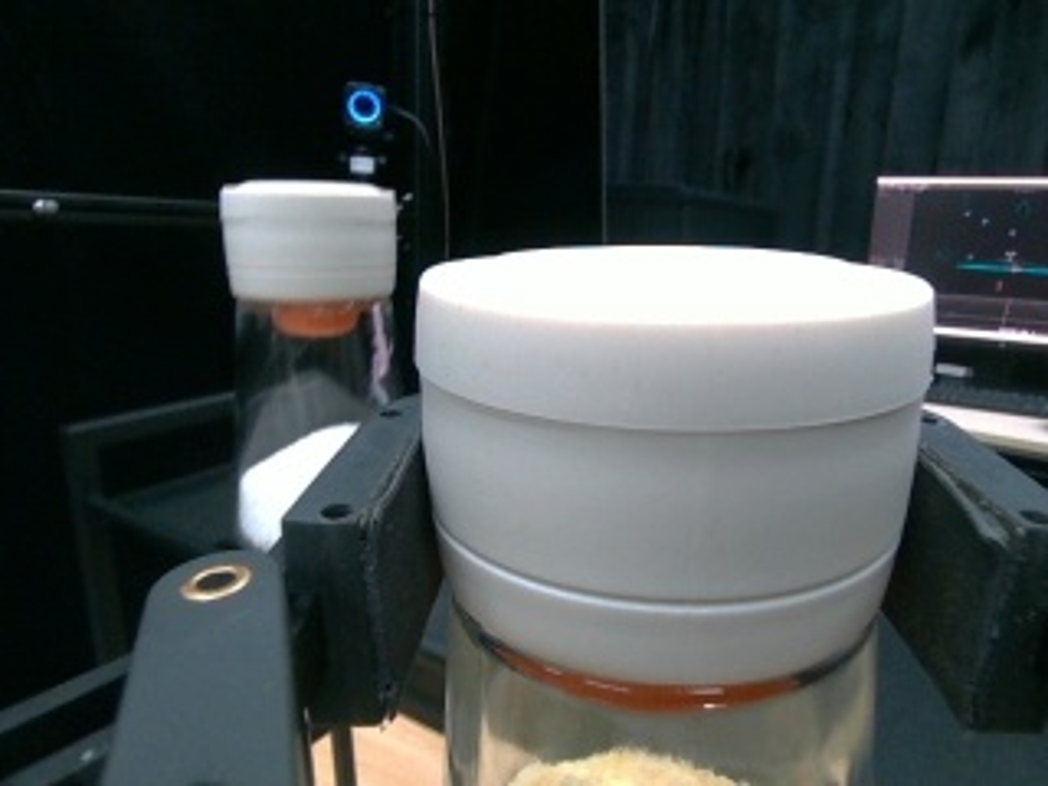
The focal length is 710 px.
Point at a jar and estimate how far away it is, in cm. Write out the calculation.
Location: (306, 227)
Edges: (236, 365), (394, 362)
Span in pixels = √((394 − 236)² + (365 − 362)²) = 158 px
Physical span ≈ 5.1 cm
Distance = focal length × physical span ÷ span in pixels = 710 × 5.1 ÷ 158 = 22.9 cm
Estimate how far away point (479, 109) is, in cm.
130.3
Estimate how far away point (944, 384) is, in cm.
179.2
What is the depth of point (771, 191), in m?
2.275
